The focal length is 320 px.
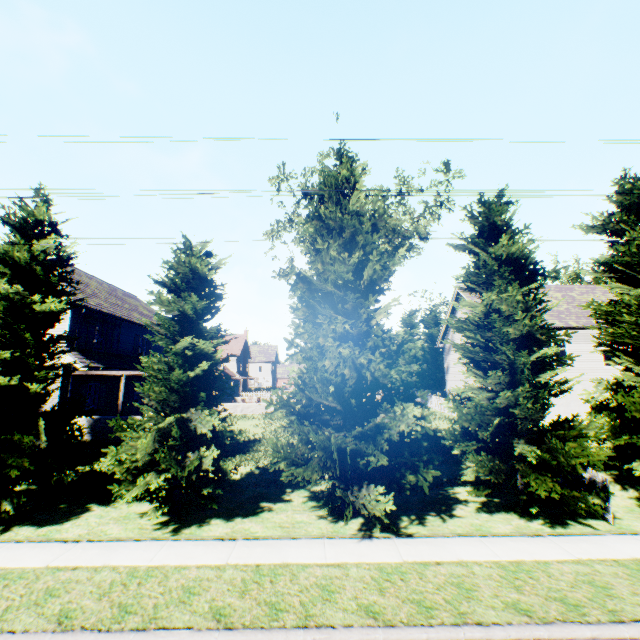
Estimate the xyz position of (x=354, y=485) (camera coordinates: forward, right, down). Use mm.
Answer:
(8758, 944, 4529)

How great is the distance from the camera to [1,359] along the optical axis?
9.66 meters

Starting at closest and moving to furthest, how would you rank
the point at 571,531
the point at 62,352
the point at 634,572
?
the point at 634,572 < the point at 571,531 < the point at 62,352

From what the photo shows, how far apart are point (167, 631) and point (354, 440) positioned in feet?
17.3

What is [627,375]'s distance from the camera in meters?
10.8

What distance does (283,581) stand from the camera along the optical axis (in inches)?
257

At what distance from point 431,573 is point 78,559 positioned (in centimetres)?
796

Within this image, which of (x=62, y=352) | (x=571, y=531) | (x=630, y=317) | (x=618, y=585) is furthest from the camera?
(x=62, y=352)

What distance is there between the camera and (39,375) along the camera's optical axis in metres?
10.0

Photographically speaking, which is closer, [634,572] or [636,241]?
[634,572]

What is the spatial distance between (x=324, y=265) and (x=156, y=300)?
5324 mm

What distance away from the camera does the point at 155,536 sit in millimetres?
8445

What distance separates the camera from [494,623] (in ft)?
17.6

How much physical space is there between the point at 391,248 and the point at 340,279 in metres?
16.7

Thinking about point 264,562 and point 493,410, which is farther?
point 493,410

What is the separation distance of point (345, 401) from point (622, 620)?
261 inches

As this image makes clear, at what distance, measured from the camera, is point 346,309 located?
35.9ft

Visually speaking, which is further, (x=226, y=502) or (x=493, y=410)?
(x=226, y=502)

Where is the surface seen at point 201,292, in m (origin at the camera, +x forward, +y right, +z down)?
(11.20, -4.15, -0.96)

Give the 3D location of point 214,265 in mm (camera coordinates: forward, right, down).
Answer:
(11438, -3771, -1948)

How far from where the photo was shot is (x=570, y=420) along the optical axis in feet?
33.0

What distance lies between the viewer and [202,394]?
9.74m

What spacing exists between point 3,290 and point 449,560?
50.6 ft
